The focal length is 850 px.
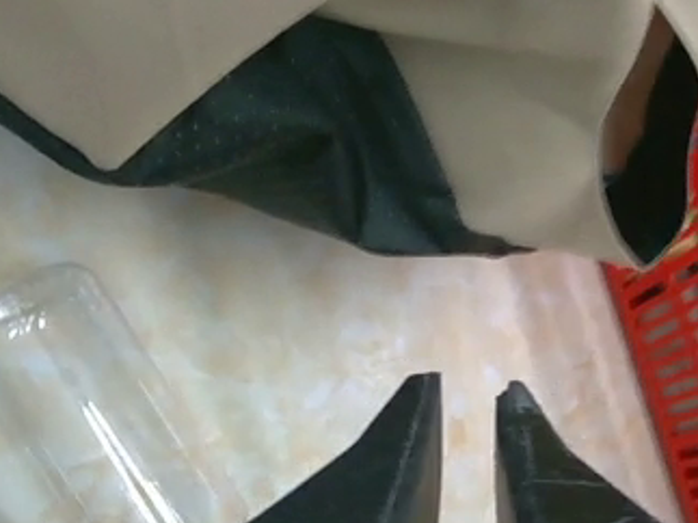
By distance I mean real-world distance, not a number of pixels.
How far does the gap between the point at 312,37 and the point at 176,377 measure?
0.771 ft

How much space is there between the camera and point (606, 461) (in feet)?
1.902

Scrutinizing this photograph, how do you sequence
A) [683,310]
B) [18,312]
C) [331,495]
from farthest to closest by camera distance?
[683,310] → [18,312] → [331,495]

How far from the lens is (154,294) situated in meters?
0.466

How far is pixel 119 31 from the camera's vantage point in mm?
228

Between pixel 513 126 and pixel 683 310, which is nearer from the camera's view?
pixel 513 126

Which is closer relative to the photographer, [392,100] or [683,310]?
[392,100]

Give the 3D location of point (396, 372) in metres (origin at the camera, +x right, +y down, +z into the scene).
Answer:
(0.030, 0.069, 0.523)

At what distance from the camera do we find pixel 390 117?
296 mm

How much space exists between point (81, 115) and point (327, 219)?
0.110 metres

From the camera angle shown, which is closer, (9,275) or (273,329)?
(9,275)

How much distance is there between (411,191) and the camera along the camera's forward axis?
1.030 feet

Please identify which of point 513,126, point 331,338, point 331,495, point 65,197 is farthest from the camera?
point 331,338

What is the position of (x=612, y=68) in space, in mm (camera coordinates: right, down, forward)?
(76, -56, 237)

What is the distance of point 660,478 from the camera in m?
0.598

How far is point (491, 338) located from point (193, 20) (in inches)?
15.62

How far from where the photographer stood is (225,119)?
262mm

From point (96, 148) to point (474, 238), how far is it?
148mm

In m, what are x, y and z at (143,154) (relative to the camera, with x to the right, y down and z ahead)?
(-0.059, -0.031, 0.257)

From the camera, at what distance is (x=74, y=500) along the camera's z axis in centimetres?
40.5

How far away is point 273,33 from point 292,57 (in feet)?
0.175

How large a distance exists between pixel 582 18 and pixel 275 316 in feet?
1.006

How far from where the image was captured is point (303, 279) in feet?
1.699
